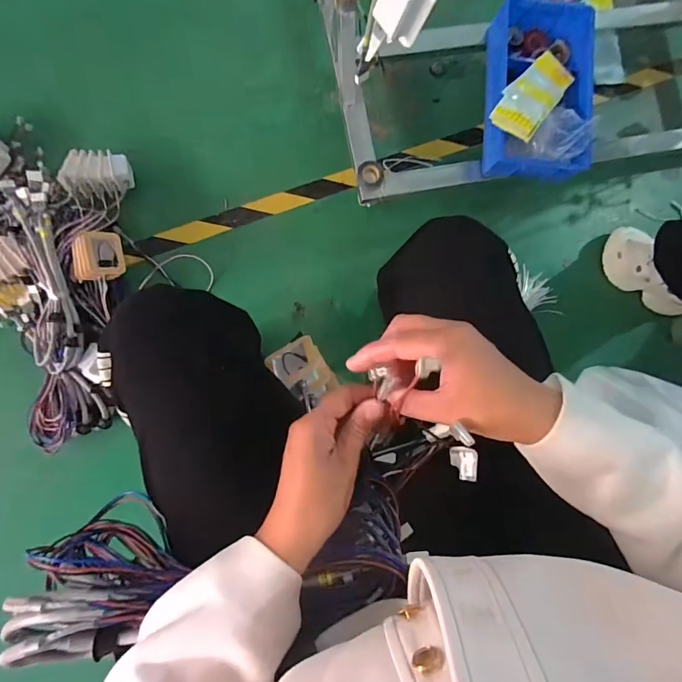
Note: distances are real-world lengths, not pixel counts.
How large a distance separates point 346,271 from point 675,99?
39.10 inches

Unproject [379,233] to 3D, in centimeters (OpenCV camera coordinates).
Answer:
(9.1, -25.5, 97.7)

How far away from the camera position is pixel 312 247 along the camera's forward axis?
95.0 cm

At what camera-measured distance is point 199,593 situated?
277 millimetres

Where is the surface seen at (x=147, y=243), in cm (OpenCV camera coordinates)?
(-42.1, -21.1, 89.5)

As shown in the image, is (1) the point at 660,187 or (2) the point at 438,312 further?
(1) the point at 660,187

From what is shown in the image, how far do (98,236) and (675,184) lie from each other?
1.39 metres

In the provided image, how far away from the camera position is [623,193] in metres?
1.06

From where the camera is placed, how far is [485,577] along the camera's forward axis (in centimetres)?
21.6

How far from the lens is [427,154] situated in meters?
1.00

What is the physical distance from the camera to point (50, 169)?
901 millimetres

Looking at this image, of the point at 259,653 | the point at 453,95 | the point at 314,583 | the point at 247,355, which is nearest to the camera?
the point at 259,653

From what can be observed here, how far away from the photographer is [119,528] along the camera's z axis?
0.38 meters

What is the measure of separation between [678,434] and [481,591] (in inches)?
31.69

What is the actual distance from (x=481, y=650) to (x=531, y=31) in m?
1.16

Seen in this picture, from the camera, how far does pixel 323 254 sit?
95.4cm

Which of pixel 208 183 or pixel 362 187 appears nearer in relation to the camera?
pixel 362 187

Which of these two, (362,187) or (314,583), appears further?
(362,187)

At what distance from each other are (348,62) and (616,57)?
0.76 metres

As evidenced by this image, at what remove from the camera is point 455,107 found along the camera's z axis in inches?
41.92

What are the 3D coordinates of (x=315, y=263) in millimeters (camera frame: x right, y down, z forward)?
(-58, -180, 951)

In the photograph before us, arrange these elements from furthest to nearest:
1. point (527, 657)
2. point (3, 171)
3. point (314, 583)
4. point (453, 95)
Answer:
point (453, 95) → point (3, 171) → point (314, 583) → point (527, 657)

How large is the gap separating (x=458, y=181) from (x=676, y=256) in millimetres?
587
